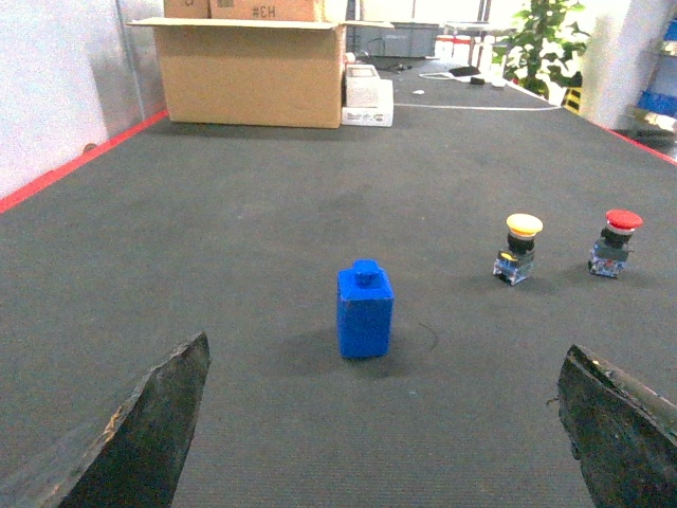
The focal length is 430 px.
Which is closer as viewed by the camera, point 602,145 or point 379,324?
point 379,324

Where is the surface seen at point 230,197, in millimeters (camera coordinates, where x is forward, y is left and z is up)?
(735, 204, 114)

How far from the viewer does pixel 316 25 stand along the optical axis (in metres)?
0.935

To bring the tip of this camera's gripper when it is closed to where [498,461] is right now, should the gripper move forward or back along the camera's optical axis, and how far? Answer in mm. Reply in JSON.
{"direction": "forward", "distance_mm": 218}

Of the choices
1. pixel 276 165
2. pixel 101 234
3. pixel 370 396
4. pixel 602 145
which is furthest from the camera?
pixel 602 145

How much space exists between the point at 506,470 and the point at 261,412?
0.634 feet

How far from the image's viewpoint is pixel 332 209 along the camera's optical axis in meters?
0.698

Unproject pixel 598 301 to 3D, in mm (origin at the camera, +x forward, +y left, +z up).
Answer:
(491, -287, -44)

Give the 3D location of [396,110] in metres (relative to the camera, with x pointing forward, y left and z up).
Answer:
(1.358, -0.151, 0.487)

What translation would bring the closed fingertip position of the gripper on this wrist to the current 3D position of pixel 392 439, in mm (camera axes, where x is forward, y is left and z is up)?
(232, -26, -115)

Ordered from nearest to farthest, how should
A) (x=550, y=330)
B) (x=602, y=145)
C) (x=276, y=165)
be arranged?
(x=550, y=330)
(x=276, y=165)
(x=602, y=145)

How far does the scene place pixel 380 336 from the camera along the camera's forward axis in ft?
1.287

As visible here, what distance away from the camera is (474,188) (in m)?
0.798

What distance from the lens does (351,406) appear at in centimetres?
35.7

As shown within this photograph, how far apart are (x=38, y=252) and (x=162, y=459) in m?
0.616

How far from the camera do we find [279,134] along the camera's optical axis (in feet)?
3.530

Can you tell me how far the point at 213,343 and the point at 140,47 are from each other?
1.090 m

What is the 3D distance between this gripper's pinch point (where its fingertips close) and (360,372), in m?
0.300

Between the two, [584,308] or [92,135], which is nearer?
[584,308]

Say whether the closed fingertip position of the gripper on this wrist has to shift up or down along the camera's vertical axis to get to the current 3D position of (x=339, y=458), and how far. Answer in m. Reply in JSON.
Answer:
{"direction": "down", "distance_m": 0.123}

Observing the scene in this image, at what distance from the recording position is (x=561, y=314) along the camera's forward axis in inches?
18.41

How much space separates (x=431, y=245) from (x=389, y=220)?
0.311ft

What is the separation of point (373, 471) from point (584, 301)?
12.94 inches

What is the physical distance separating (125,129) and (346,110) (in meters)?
0.576

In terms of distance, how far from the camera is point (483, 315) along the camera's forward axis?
0.463 m

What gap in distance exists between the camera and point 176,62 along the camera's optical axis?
1054mm
